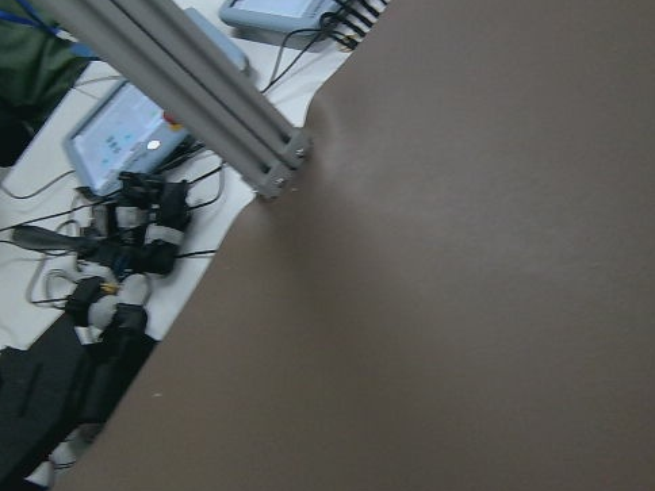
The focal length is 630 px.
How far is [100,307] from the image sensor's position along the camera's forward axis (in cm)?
64.2

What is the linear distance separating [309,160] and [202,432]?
0.876ft

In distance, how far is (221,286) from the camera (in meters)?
0.622

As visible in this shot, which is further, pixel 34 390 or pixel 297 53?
pixel 297 53

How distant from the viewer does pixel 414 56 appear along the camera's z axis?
580mm

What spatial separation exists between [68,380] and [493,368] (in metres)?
0.397

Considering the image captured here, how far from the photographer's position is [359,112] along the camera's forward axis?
59.5 centimetres

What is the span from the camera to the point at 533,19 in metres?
0.508

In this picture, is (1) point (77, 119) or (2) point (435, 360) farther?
(1) point (77, 119)

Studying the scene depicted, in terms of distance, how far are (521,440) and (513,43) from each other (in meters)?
0.316

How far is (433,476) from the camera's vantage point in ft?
1.323

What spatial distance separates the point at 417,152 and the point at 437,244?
0.309 feet

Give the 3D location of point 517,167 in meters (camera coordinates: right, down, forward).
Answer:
(0.141, -0.058, 0.459)

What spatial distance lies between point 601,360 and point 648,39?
234 mm

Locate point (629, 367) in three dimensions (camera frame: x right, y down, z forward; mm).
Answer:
(173, 70, 353)

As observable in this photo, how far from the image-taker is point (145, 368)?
0.644 m

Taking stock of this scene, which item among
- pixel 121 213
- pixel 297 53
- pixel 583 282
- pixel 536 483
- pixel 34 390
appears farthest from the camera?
pixel 297 53

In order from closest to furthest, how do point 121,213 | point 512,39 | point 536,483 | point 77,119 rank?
1. point 536,483
2. point 512,39
3. point 121,213
4. point 77,119

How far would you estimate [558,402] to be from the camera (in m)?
0.372

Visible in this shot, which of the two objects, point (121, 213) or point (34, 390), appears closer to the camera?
point (34, 390)

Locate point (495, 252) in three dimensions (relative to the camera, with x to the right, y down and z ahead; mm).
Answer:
(119, 5, 441)

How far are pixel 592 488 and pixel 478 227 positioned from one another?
0.629 ft

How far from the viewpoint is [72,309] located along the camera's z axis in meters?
0.651
